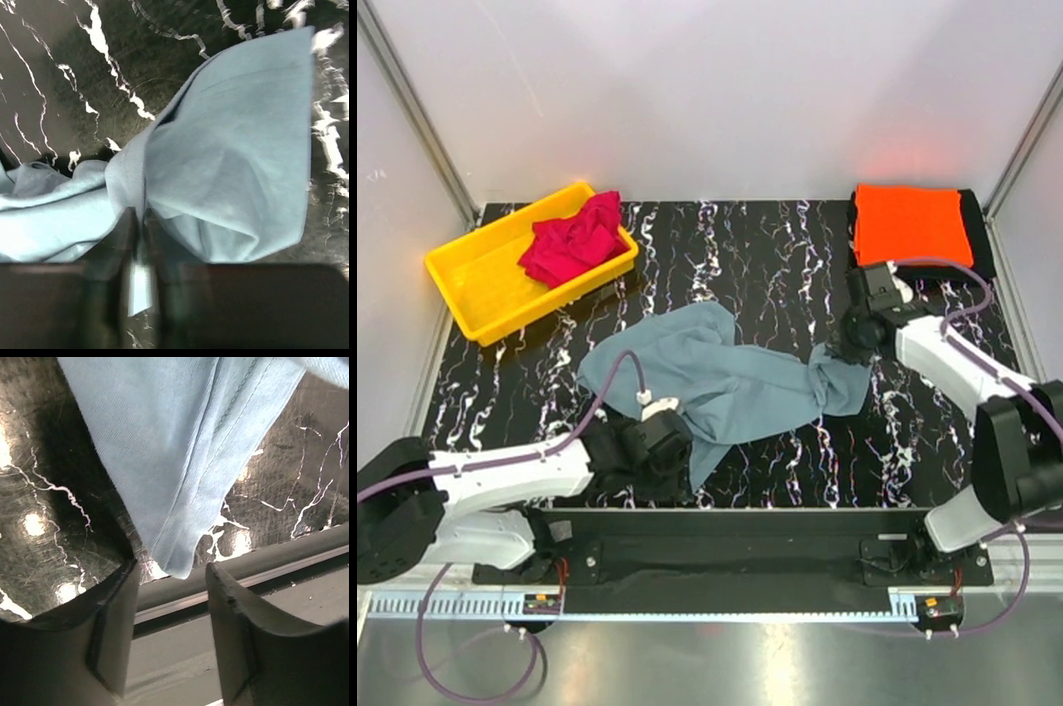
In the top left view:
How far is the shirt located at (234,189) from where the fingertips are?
The gap is 6.7cm.
